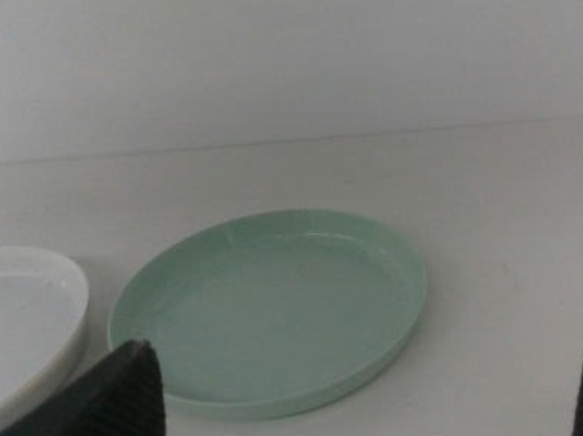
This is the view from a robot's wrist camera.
<question>Distance of the mint green bowl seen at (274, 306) from the lens (cm)? Number only.</question>
<answer>41.0</answer>
<question>distance left right from fingers to the mint green bowl (cm)? Number only. Use signs: + is left.</question>
<answer>4.1</answer>
